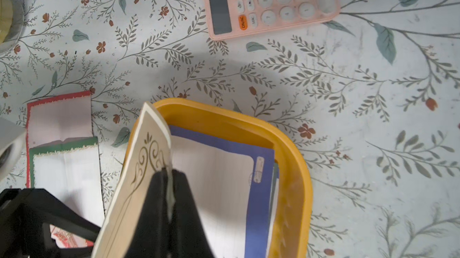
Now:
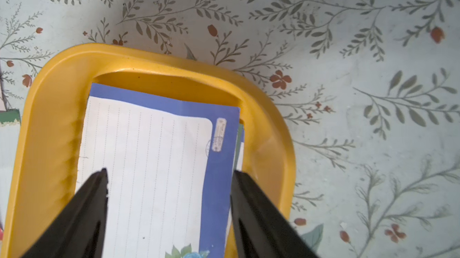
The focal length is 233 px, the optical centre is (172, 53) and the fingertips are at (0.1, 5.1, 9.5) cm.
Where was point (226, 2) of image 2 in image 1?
[262, 71]
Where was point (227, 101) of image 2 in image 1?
[264, 144]
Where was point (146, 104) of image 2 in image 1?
[204, 142]
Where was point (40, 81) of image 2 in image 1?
[140, 120]
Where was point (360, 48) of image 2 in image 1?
[369, 110]
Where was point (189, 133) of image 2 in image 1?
[236, 166]
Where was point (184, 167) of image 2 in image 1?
[232, 192]
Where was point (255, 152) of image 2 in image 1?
[288, 187]
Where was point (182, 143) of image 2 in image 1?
[230, 173]
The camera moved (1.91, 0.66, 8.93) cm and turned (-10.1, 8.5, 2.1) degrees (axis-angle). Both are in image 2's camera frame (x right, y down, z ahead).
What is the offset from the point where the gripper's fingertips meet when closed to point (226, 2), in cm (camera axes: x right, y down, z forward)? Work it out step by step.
In image 1: (262, 71)
Lens distortion: small, but non-square pixels can throw off triangulation
Depth by eye: about 19.4 cm
Right of the camera: about 4.5 cm
Down from the camera: about -4.0 cm
Offset = (right, down, depth) - fingertips = (4.5, -4.0, 19.4) - (0.1, 5.1, 9.5) = (4.4, -9.1, 9.9) cm
Between the fingers? no
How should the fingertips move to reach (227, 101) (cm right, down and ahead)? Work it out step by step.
In image 1: (264, 144)
Lens distortion: small
Corrected for the turn = (264, 144) rotated by (10.1, -8.5, -2.1) degrees = (225, 94)
Parallax in y = 94 - 101 = -7 px, too small to triangulate
Depth by eye: about 17.9 cm
Right of the camera: about 4.2 cm
Down from the camera: about 3.5 cm
Offset = (right, down, depth) - fingertips = (4.2, 3.5, 17.9) - (0.1, 5.1, 9.5) = (4.1, -1.6, 8.4) cm
Between the fingers? no
